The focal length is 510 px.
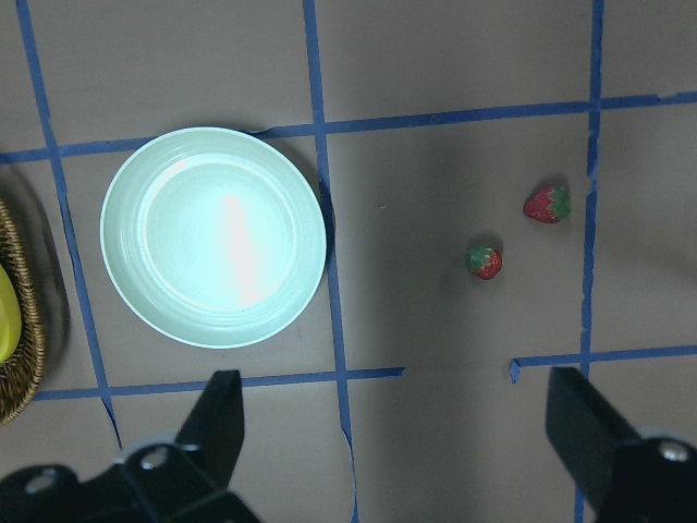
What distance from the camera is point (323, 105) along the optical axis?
44.3 cm

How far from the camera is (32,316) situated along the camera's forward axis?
0.457 meters

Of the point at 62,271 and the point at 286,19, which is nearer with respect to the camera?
the point at 286,19

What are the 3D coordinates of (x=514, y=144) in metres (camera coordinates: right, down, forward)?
(0.139, -0.102, 0.450)

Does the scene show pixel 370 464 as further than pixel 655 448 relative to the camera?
Yes

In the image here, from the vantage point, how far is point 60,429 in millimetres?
521

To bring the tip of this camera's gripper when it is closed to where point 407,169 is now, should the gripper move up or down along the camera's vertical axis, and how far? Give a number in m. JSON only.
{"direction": "up", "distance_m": 0.119}

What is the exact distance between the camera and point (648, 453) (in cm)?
10.2

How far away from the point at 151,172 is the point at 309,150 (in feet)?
0.457

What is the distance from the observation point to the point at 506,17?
426 millimetres

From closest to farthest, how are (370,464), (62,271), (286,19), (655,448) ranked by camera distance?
(655,448) → (286,19) → (62,271) → (370,464)

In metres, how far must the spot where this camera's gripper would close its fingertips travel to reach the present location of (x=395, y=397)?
0.364

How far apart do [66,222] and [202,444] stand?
0.436 meters

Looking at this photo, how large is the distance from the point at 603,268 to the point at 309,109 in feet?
1.008

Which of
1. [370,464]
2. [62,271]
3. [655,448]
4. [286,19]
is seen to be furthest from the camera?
[370,464]

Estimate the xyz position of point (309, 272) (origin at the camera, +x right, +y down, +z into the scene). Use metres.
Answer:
(-0.043, 0.012, 0.461)

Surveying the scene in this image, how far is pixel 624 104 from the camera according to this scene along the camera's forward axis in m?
0.441

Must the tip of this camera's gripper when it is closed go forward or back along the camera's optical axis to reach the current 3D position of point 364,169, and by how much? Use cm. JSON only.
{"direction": "forward", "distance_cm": 29.7}

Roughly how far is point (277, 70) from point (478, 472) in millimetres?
440

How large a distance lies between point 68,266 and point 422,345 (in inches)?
13.58

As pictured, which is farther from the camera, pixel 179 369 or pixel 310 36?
pixel 179 369

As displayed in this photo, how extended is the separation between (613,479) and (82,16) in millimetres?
498

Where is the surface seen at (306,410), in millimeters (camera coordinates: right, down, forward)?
(-51, 152, 513)

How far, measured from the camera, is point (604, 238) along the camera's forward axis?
0.469 meters

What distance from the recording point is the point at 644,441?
0.109 meters

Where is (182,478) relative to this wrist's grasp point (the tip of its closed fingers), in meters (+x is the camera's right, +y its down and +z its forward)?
(-0.044, 0.002, -0.066)

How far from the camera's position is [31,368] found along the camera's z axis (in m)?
0.473
